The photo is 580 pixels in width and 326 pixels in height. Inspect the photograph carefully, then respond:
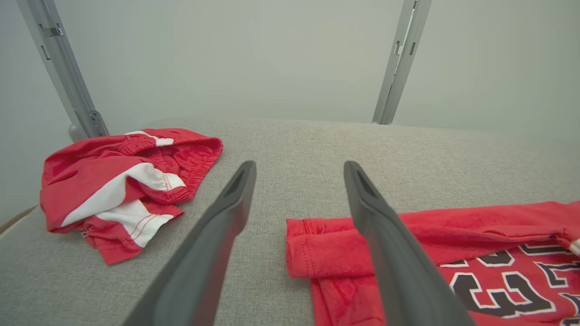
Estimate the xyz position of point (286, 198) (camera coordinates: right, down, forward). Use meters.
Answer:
(-0.003, 0.050, 0.259)

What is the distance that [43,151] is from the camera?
0.543 meters

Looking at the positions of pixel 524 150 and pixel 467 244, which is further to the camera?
pixel 524 150

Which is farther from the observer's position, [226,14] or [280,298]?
[226,14]

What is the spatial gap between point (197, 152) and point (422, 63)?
0.691 meters

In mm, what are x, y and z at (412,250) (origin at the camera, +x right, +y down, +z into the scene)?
(34, 27, 61)

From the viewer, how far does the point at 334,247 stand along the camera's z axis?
17.4 centimetres

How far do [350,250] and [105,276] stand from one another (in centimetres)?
20.9

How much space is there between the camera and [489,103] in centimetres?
71.5

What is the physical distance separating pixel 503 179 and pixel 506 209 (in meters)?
0.110

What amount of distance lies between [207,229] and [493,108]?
0.992 meters

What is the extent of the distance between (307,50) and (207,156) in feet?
1.590

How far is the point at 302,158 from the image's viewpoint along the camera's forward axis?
12.82 inches

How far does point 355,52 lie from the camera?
0.645 metres

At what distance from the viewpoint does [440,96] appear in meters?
0.711

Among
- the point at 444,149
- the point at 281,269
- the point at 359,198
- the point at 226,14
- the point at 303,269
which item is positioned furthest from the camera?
the point at 226,14

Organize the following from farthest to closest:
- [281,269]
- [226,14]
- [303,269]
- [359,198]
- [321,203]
[226,14]
[321,203]
[281,269]
[303,269]
[359,198]

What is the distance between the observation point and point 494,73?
2.174 feet

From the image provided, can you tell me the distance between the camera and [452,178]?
11.86 inches

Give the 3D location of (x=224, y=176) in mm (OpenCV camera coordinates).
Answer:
(-84, 27, 286)

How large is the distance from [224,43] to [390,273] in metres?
0.711

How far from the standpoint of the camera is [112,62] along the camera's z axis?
0.662 m

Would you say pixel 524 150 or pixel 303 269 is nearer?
pixel 303 269
